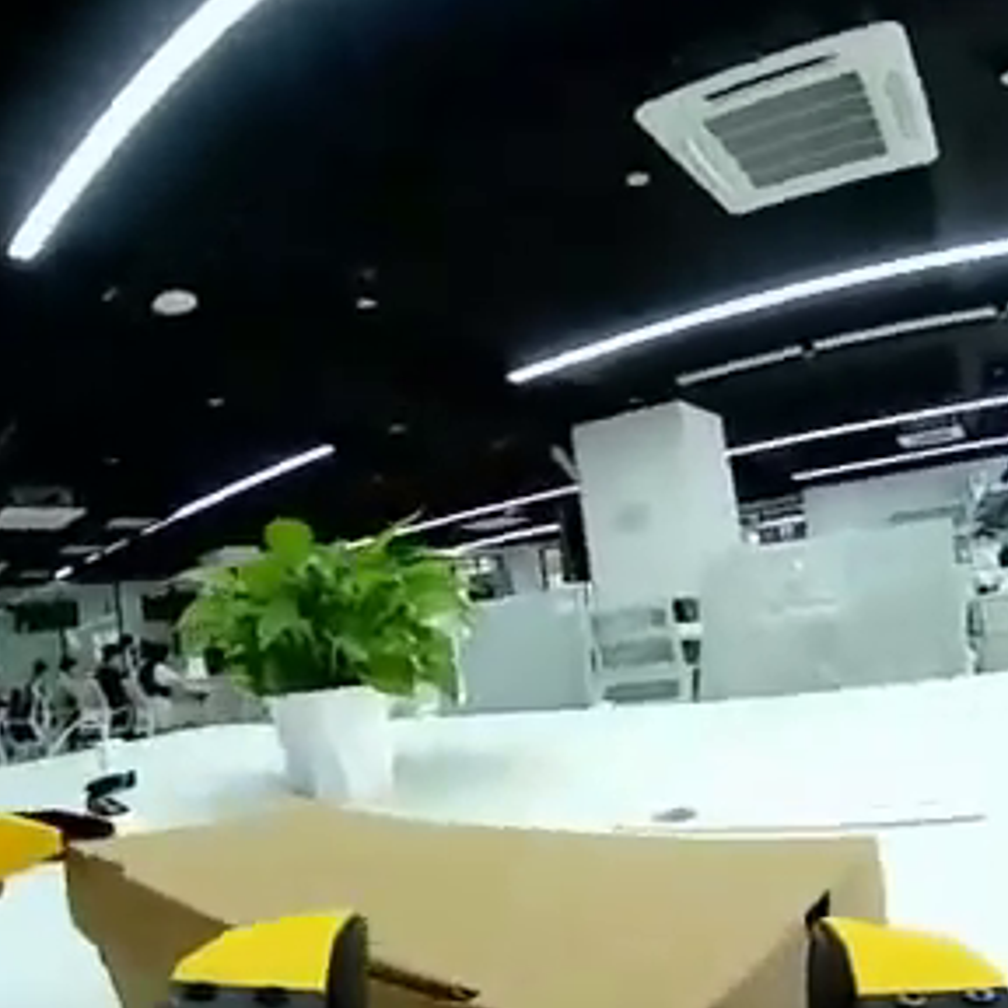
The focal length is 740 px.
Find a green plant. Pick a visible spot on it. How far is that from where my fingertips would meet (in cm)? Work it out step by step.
Where the fingertips would meet: at (621, 895), depth ≈ 12.8 cm
Green plant: at (320, 614), depth ≈ 80.4 cm
Ahead = object depth - fingertip depth = 80.4 - 12.8 = 67.6 cm
Right of the fingertips ≈ -28.3 cm
Down from the fingertips ≈ -3.4 cm
Straight-line distance = √(ahead² + right² + down²) = √(67.6² + (-28.3)² + (-3.4)²) = 73.4 cm
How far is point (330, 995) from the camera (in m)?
0.08
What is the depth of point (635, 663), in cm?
360.0
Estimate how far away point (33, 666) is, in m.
4.90
